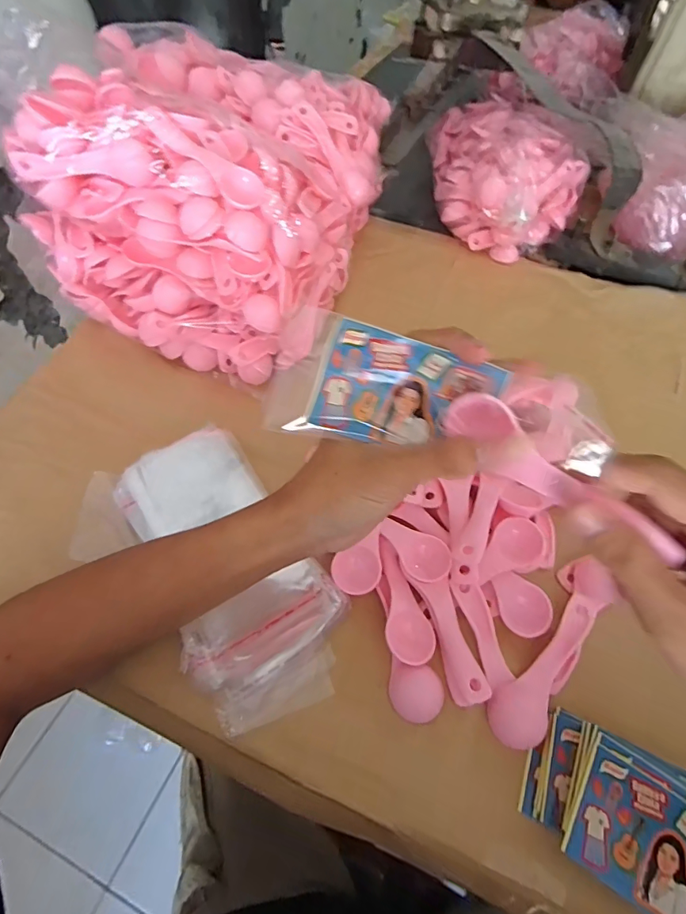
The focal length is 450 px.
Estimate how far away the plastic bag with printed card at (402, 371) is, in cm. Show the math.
Edge pixels: (265, 423), (510, 373)
Real size ≈ 13.0 cm
Size in pixels = √((510 − 265)² + (423 − 373)²) = 250 px
Depth = focal length × real size ÷ size in pixels = 450 × 13.0 ÷ 250 = 23.4 cm
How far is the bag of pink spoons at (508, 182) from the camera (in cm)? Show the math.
Edge pixels: (430, 135), (568, 221)
Real size ≈ 20.9 cm
Size in pixels = √((568 − 430)² + (221 − 135)²) = 163 px
Depth = focal length × real size ÷ size in pixels = 450 × 20.9 ÷ 163 = 57.7 cm
